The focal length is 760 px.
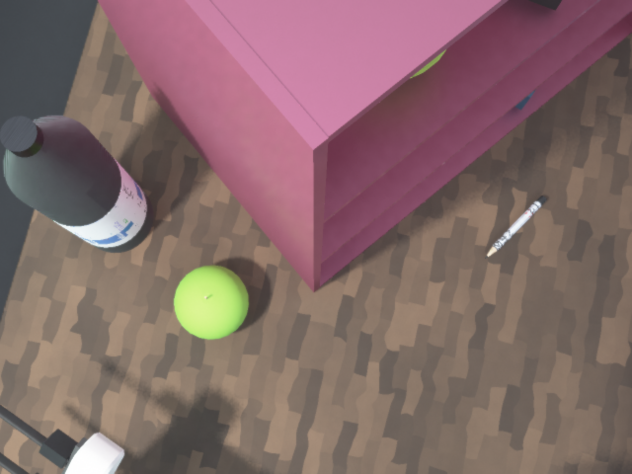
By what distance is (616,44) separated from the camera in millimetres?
947

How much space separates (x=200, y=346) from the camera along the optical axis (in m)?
0.877

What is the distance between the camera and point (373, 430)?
860mm

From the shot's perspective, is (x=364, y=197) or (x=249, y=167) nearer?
(x=249, y=167)

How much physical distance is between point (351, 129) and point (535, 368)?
466 mm

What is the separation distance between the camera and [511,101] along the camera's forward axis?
2.405 ft

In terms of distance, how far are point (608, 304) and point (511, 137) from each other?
0.228 m

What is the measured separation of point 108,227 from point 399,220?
0.335m

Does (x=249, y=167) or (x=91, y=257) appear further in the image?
(x=91, y=257)

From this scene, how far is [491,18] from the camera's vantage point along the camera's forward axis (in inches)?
21.76

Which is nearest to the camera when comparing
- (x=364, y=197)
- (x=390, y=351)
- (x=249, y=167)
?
(x=249, y=167)

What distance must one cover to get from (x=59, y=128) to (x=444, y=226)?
18.16 inches

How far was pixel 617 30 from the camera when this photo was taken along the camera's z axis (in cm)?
94.3

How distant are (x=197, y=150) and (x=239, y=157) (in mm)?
318

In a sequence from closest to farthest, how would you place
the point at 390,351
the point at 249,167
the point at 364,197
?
1. the point at 249,167
2. the point at 364,197
3. the point at 390,351

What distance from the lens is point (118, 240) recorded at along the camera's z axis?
33.04 inches

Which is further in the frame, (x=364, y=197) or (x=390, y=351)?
(x=390, y=351)

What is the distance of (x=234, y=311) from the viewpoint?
0.821 meters

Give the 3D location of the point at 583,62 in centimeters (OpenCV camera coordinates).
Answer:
(32.7, -21.3, 93.5)

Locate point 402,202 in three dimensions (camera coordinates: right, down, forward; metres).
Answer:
(0.102, -0.040, 0.901)

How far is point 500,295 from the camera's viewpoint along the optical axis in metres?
0.890

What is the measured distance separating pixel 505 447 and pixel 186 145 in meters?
0.514

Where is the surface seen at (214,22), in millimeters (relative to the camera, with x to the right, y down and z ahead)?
(-48, -101, 355)
